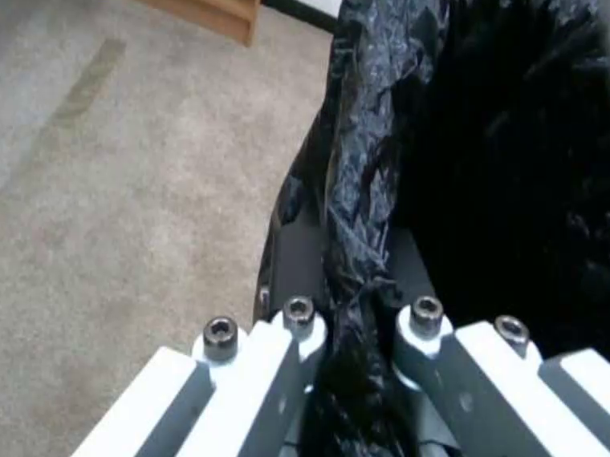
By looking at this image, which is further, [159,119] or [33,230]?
[159,119]

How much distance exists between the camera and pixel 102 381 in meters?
0.424

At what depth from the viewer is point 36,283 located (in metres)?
0.461

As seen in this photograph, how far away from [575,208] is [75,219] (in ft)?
1.855

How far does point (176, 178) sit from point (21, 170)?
8.59 inches

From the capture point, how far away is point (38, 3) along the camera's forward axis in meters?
0.825

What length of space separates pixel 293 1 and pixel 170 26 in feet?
1.653

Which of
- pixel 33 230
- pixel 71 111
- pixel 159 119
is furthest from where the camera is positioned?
pixel 159 119

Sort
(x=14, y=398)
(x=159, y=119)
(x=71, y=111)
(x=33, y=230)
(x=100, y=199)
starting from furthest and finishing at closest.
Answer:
(x=159, y=119) > (x=71, y=111) > (x=100, y=199) > (x=33, y=230) > (x=14, y=398)

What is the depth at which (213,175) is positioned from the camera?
69.8 centimetres

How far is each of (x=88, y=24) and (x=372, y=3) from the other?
0.926 metres

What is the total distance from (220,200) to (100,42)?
428 mm

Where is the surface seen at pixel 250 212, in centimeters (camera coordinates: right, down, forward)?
(-9.2, -2.2, 67.7)

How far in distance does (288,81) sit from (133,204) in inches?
22.60

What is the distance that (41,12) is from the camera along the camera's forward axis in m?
0.810

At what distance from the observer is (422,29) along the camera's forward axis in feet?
0.410

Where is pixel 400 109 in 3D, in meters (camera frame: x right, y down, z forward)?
(0.029, -0.027, 0.119)

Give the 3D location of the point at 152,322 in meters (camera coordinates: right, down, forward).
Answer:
(-0.189, 0.088, 0.486)

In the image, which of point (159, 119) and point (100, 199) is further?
point (159, 119)

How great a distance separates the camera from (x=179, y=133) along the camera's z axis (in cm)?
73.7

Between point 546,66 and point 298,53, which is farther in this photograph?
point 298,53

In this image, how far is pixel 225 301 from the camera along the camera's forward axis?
54.5cm

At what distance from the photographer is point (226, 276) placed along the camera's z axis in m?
0.573
